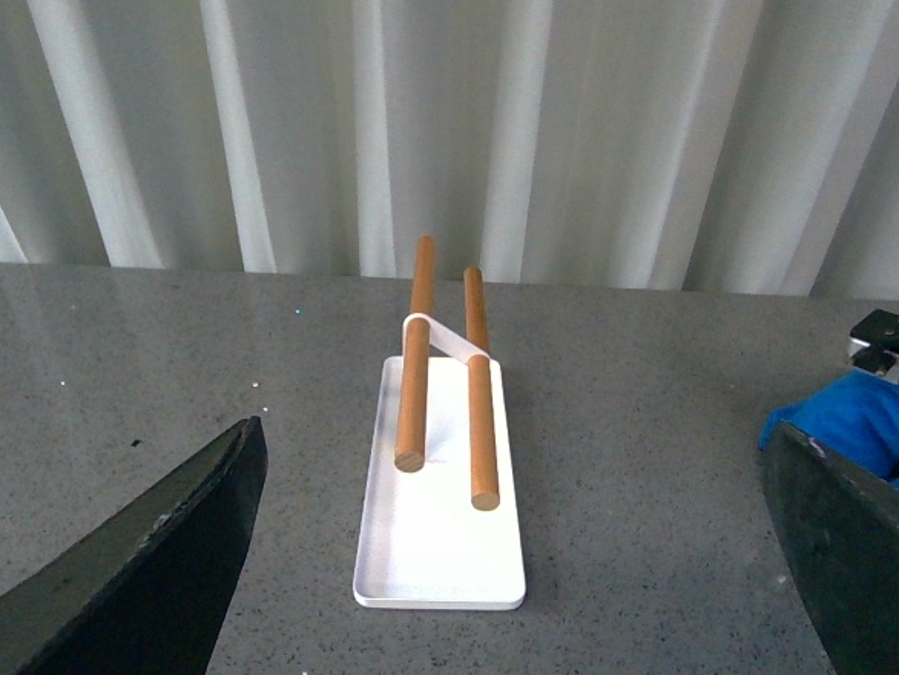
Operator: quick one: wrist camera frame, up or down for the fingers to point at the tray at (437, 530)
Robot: Down.
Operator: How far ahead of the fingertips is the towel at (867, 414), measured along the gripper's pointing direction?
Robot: 23.7 cm.
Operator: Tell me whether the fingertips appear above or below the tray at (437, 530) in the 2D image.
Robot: Above.
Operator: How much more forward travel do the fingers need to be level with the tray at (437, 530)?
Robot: 21.2 cm.
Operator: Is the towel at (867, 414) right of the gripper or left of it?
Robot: Right.
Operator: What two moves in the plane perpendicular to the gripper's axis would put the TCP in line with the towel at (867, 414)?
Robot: 26.6 cm to the right, 18.8 cm down.
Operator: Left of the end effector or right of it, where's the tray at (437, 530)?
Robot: Left.
